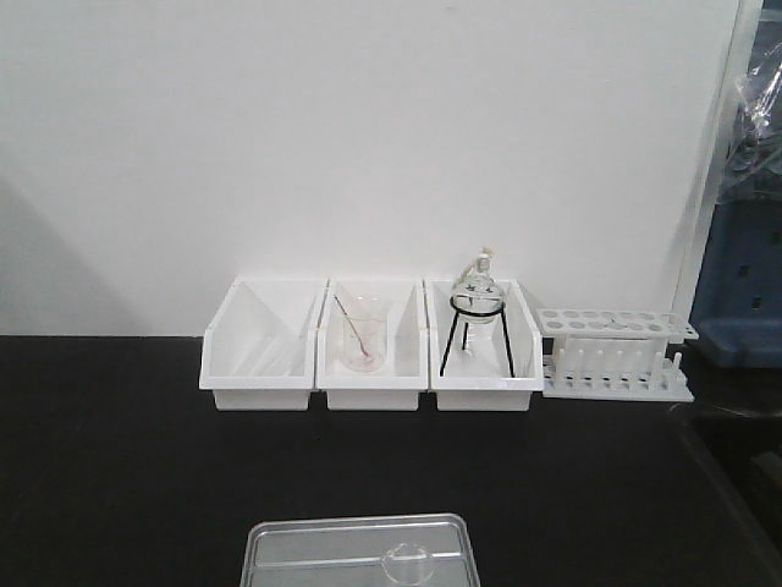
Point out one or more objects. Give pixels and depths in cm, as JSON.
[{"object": "stirring rod in beaker", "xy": [359, 339], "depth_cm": 98.8}, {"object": "glass beaker in bin", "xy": [364, 314], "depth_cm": 101.5}, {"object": "round glass flask", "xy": [479, 297], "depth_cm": 90.6}, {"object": "grey pegboard drying rack", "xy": [736, 317], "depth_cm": 99.1}, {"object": "white test tube rack", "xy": [604, 354], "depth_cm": 92.5}, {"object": "clear plastic bag", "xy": [750, 171], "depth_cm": 83.5}]
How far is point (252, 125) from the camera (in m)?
0.908
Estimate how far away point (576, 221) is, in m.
0.961
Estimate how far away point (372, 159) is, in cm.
92.7
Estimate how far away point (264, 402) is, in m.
0.853
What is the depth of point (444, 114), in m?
0.898
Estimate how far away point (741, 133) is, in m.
0.838
